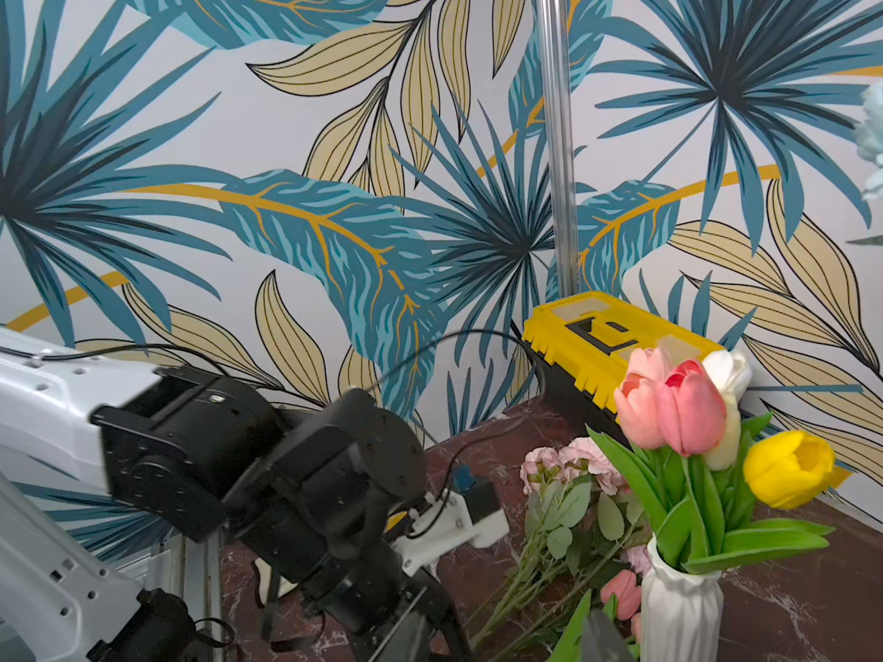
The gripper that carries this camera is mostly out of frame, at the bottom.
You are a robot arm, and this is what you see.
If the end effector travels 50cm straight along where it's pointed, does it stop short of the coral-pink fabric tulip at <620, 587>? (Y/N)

N.

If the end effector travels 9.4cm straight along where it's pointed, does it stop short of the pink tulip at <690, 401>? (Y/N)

Y.

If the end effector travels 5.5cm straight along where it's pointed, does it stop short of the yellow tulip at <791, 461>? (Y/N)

Y.

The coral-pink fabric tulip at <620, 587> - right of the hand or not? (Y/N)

Y.

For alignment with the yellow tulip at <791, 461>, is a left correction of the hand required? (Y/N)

N.

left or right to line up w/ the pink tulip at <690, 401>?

right

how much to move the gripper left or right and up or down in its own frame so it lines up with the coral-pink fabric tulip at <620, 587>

12.1cm right and 29.9cm down.

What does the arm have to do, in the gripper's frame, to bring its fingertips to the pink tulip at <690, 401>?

9.6cm right, 2.4cm down and 14.0cm forward.

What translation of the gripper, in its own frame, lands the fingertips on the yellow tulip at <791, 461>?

14.8cm right, 4.9cm down and 12.6cm forward.

